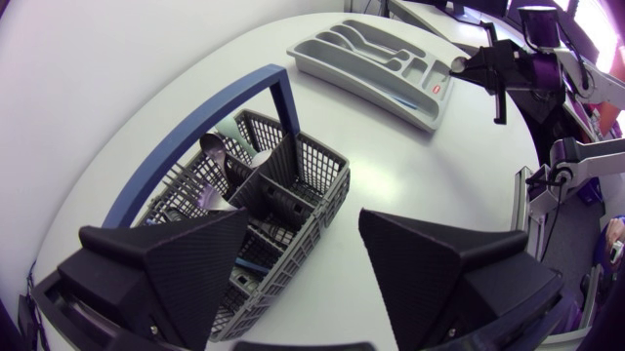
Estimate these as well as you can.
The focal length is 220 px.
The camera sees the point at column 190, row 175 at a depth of 21.8 centimetres.
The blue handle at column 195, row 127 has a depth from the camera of 11.9 centimetres.
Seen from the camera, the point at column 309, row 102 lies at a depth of 43.7 centimetres.
